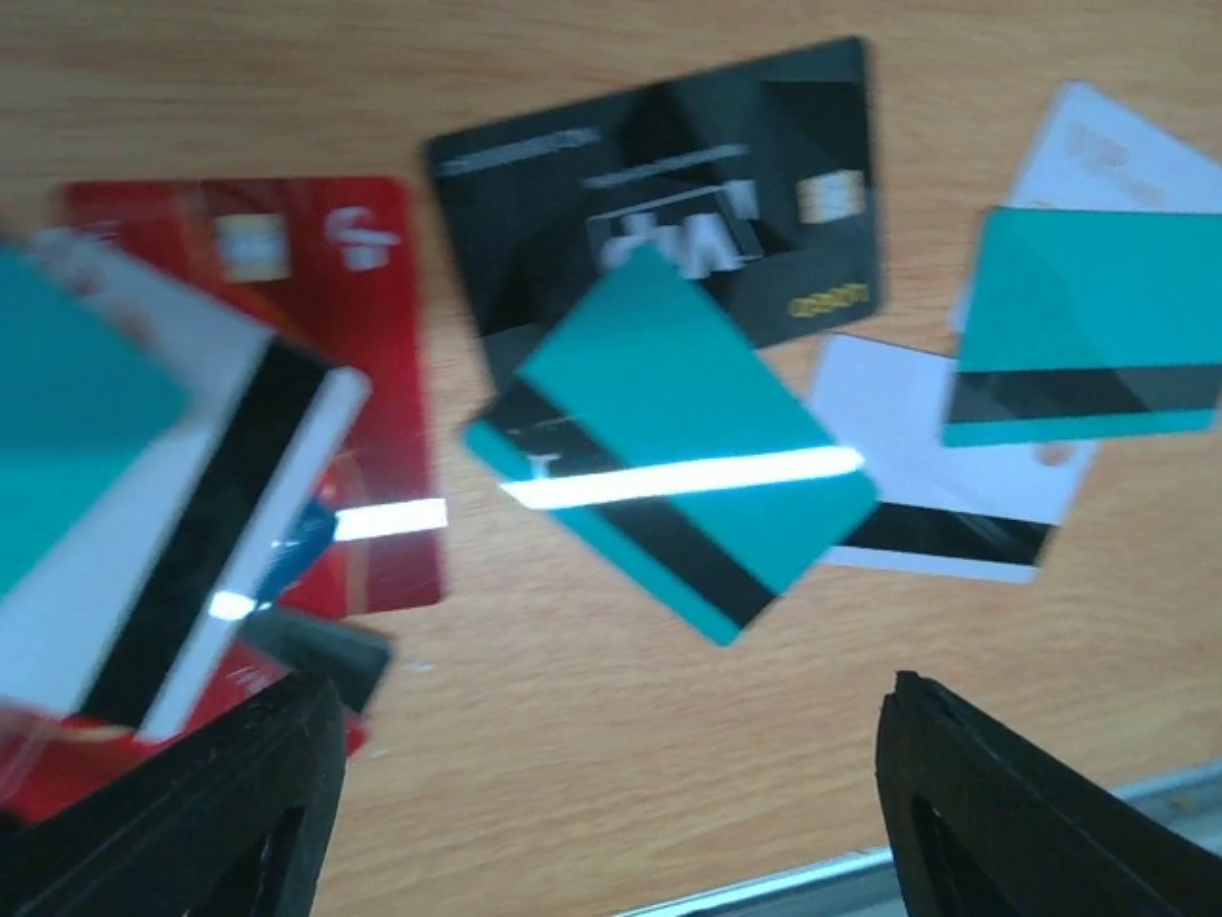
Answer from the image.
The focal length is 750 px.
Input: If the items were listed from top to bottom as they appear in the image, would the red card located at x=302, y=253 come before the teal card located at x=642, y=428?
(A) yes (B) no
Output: A
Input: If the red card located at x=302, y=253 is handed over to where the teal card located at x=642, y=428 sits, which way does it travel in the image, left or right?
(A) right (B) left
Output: A
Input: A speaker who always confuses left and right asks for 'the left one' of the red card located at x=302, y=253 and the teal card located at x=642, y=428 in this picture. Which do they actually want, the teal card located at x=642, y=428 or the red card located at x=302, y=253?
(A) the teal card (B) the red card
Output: A
